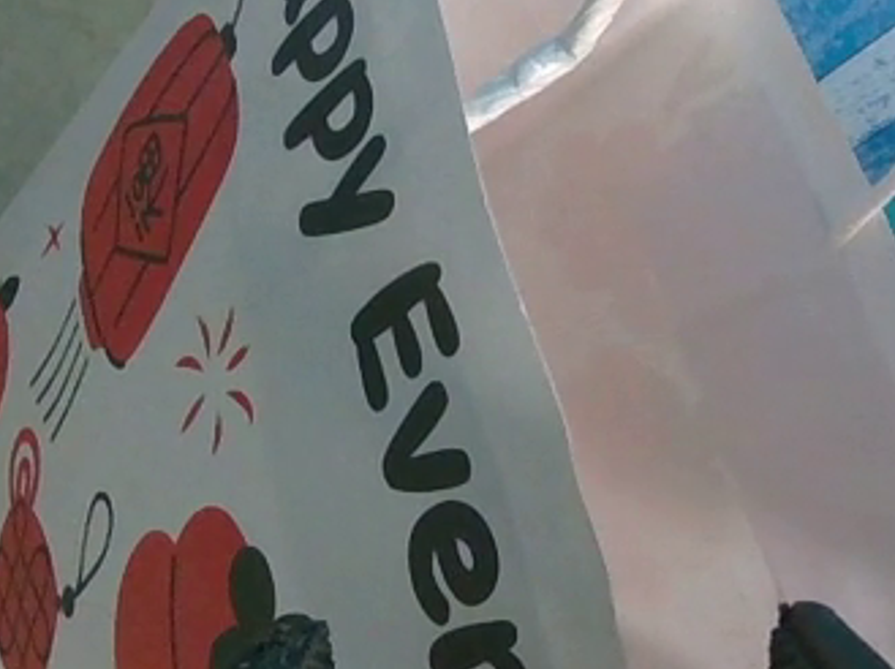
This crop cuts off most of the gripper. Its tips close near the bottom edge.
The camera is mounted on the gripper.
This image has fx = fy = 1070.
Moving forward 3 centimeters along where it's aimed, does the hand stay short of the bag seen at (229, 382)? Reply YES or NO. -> YES
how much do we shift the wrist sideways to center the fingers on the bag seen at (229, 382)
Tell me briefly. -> Roughly 4.7 centimeters to the left.
